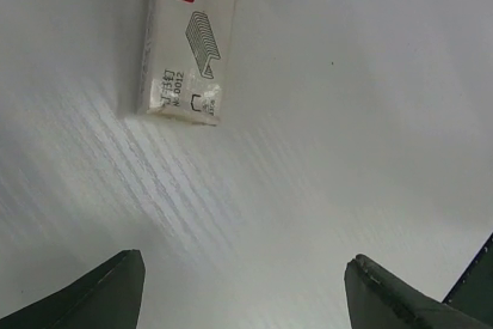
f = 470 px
**How much space is there between your fingertips and the white staple box seen at column 188, row 44?
(A) 8.4 centimeters (B) 12.5 centimeters (C) 18.5 centimeters**
A

